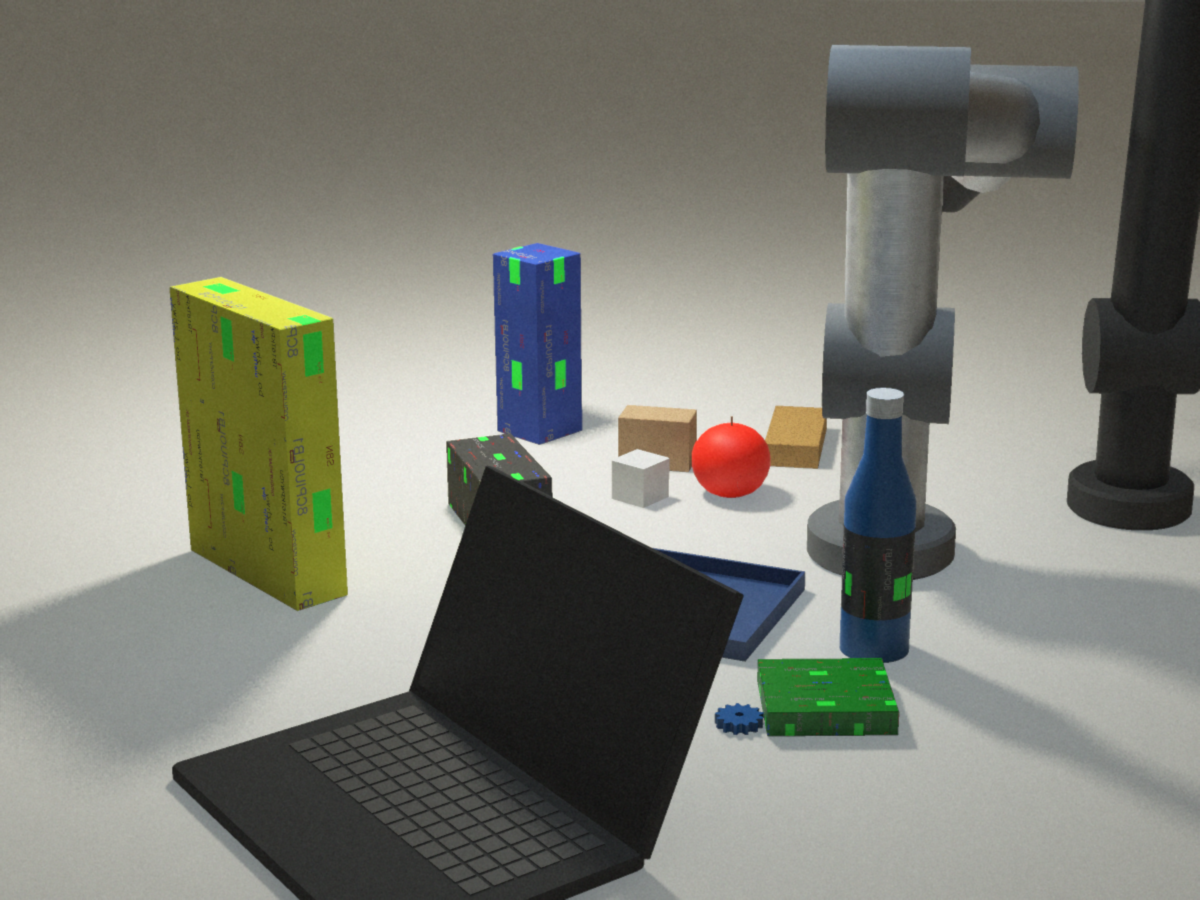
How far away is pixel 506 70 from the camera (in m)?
4.805

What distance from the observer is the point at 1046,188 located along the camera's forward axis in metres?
3.483

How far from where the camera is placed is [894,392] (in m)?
1.636

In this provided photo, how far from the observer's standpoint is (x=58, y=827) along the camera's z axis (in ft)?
4.704

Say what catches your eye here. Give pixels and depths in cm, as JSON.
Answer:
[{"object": "gear", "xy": [739, 719], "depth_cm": 156.7}]

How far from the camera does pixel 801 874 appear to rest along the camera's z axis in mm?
1367

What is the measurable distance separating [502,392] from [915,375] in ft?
1.957

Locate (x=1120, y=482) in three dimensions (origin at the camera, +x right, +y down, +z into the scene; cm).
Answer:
(51.9, 3.2, 197.5)

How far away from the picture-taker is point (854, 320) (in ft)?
5.880

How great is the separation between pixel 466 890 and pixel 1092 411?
1.238 m

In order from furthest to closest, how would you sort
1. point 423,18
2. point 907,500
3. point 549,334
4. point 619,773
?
point 423,18 → point 549,334 → point 907,500 → point 619,773

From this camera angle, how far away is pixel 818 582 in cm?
184.6

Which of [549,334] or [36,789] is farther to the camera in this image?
[549,334]

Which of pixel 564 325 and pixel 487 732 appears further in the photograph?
pixel 564 325

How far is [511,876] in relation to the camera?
1343mm

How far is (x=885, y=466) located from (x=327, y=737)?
50.4 centimetres

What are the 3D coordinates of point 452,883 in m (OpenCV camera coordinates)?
(-0.100, 0.293, 1.337)

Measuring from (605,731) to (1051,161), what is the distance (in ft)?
2.641
